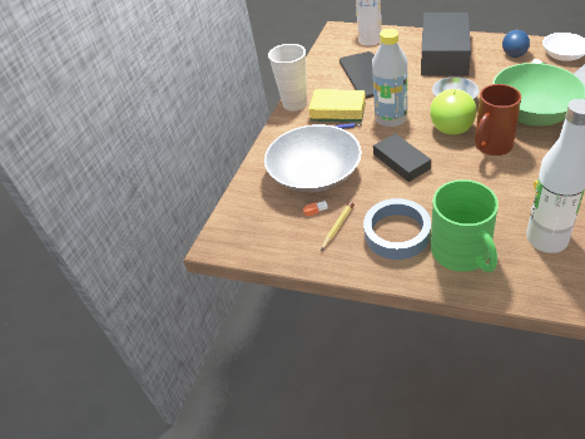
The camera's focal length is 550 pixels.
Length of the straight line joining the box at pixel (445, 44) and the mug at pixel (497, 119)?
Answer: roughly 28.1 cm
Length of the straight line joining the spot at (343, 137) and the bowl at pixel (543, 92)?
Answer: roughly 39.7 cm
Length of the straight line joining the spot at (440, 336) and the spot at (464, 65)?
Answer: roughly 69.4 cm
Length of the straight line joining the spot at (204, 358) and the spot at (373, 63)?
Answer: roughly 88.4 cm
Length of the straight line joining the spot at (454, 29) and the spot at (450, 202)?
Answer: roughly 50.1 cm
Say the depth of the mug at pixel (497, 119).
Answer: Approximately 83.4 cm.
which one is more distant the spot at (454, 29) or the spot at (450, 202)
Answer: The spot at (454, 29) is farther.
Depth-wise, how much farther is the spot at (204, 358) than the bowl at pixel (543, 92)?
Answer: The spot at (204, 358) sits 48.3 cm further back.
